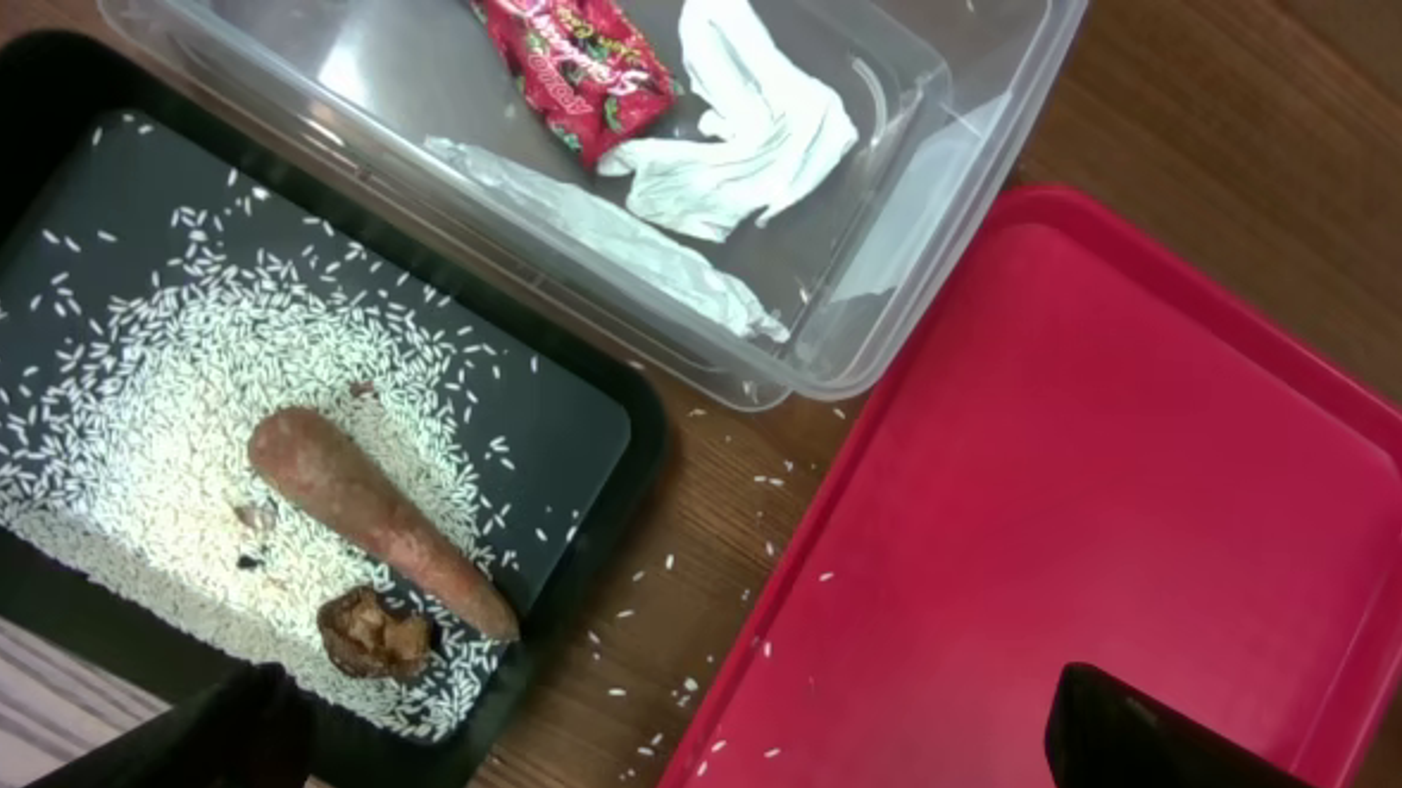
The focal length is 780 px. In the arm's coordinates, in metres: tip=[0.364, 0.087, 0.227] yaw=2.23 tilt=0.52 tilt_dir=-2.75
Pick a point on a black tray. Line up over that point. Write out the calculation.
Black tray: at (55, 79)
Spot straight below the gripper: (596, 533)
Gap right in the picture ~ -0.206 m
Gap up in the picture ~ 0.172 m
Picture right, in the arm's axes = (cos(yaw), sin(yaw)) = (cos(2.23), sin(2.23)) = (-0.612, 0.790)
Picture up, in the arm's axes = (-sin(yaw), cos(yaw)) = (-0.790, -0.612)
Move = gap right * picture right + gap up * picture up = -0.206 * (-0.612, 0.790) + 0.172 * (-0.790, -0.612) = (-0.010, -0.268) m
New position = tip + move = (0.364, 0.087) + (-0.010, -0.268) = (0.354, -0.181) m
Distance to move = sqrt((-0.010)**2 + (-0.268)**2) = 0.268 m
Lined up before the move (within 0.02 m)? 0.268 >= 0.02, so no
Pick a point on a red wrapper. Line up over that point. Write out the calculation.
Red wrapper: at (579, 58)
Spot straight below the gripper: (596, 533)
Gap right in the picture ~ -0.010 m
Gap up in the picture ~ 0.191 m
Picture right, in the arm's axes = (cos(yaw), sin(yaw)) = (cos(2.23), sin(2.23)) = (-0.612, 0.790)
Picture up, in the arm's axes = (-sin(yaw), cos(yaw)) = (-0.790, -0.612)
Move = gap right * picture right + gap up * picture up = -0.010 * (-0.612, 0.790) + 0.191 * (-0.790, -0.612) = (-0.145, -0.125) m
New position = tip + move = (0.364, 0.087) + (-0.145, -0.125) = (0.219, -0.038) m
Distance to move = sqrt((-0.145)**2 + (-0.125)**2) = 0.191 m
Lined up before the move (within 0.02 m)? 0.191 >= 0.02, so no
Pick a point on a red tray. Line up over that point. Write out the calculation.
Red tray: at (1131, 498)
Spot straight below the gripper: (596, 533)
Gap right in the picture ~ 0.253 m
Gap up in the picture ~ 0.014 m
Picture right, in the arm's axes = (cos(yaw), sin(yaw)) = (cos(2.23), sin(2.23)) = (-0.612, 0.790)
Picture up, in the arm's axes = (-sin(yaw), cos(yaw)) = (-0.790, -0.612)
Move = gap right * picture right + gap up * picture up = 0.253 * (-0.612, 0.790) + 0.014 * (-0.790, -0.612) = (-0.166, 0.191) m
New position = tip + move = (0.364, 0.087) + (-0.166, 0.191) = (0.198, 0.278) m
Distance to move = sqrt((-0.166)**2 + 0.191**2) = 0.253 m
Lined up before the move (within 0.02 m)? 0.253 >= 0.02, so no
